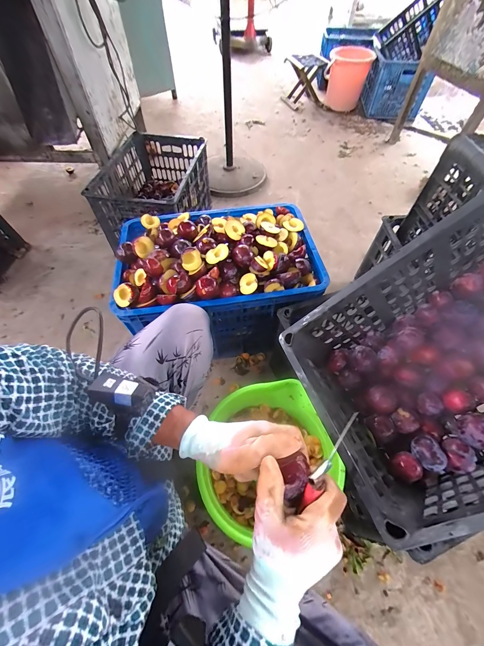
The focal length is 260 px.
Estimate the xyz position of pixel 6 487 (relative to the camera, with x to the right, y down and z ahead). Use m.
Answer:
(-0.169, 0.118, 0.187)

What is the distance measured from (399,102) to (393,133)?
390mm

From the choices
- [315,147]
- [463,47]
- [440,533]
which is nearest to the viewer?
[440,533]

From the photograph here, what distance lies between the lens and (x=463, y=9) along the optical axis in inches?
41.46

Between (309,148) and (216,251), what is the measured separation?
1450mm

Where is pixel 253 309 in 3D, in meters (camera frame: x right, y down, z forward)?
(0.029, -0.036, 0.680)

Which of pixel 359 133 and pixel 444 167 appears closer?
pixel 444 167

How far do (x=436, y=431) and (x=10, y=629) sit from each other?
61.6 cm

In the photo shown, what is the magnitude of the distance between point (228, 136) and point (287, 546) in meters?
1.611

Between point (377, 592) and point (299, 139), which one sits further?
point (299, 139)

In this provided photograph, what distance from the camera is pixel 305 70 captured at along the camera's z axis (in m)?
1.736

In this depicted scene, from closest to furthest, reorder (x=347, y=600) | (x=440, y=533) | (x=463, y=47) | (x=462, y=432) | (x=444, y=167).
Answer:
1. (x=440, y=533)
2. (x=462, y=432)
3. (x=347, y=600)
4. (x=444, y=167)
5. (x=463, y=47)

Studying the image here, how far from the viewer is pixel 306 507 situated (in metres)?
0.258

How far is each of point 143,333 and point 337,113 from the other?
2.172 m

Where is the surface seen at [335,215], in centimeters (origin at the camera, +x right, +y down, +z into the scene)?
(44.9, -51.5, 125.6)

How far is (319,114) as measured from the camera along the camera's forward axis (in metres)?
1.847

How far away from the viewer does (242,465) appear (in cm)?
28.2

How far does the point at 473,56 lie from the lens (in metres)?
1.054

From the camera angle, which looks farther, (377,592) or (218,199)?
(218,199)

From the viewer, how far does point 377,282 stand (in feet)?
1.453

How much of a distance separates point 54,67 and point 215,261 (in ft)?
2.510

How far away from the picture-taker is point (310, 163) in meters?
1.497

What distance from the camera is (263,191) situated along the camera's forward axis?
138.4cm
